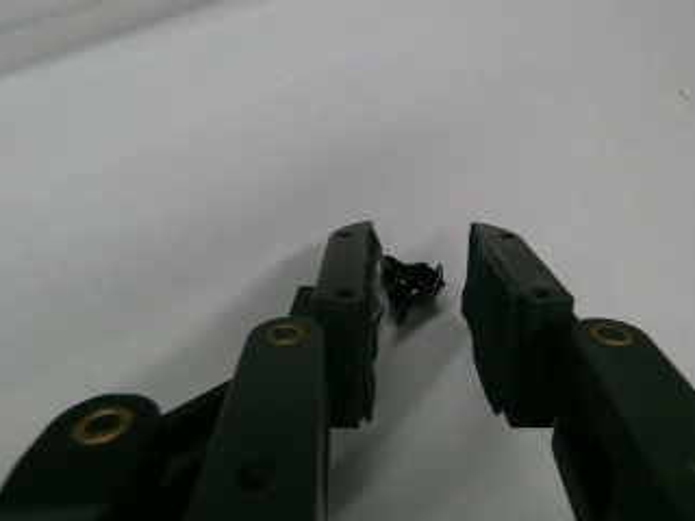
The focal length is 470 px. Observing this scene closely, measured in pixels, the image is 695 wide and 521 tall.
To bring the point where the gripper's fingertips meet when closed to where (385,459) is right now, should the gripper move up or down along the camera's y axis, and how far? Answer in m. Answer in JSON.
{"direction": "down", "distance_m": 0.034}

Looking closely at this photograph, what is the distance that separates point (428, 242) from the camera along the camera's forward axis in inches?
4.68

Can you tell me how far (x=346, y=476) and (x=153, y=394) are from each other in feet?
0.139

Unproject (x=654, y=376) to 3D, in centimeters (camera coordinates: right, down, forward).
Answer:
(4.1, 1.6, 5.9)

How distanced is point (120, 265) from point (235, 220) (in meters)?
0.026

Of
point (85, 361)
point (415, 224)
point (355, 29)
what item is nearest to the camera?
point (85, 361)

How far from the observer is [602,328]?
0.069 m

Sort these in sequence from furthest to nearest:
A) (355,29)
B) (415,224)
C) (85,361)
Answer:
(355,29), (415,224), (85,361)

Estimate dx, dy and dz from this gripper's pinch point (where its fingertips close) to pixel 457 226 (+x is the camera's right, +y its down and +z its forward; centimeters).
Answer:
(0.9, -1.6, 1.0)

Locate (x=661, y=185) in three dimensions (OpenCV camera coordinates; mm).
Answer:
(97, -23, 137)

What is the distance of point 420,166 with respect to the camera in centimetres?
12.7

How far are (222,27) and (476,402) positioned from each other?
0.120 meters

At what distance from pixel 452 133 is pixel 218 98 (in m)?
0.064

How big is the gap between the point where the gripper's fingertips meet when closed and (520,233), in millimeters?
33

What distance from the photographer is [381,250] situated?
0.112 m

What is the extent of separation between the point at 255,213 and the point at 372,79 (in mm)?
54

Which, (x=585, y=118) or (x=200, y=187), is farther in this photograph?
(x=585, y=118)

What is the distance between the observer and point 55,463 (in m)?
0.053

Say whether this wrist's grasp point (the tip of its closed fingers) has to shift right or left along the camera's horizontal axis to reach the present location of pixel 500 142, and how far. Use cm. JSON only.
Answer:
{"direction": "right", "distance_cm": 2.5}

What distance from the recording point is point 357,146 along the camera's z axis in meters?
0.126

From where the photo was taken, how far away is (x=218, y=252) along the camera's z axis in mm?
110

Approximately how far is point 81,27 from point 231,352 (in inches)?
3.72

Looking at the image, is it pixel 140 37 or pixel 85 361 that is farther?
pixel 140 37

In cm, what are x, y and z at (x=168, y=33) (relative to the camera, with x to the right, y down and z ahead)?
(-4.8, -6.1, 13.1)

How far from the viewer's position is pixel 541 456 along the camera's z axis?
0.102 meters

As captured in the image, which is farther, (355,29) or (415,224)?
(355,29)

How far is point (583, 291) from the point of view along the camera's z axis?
120mm
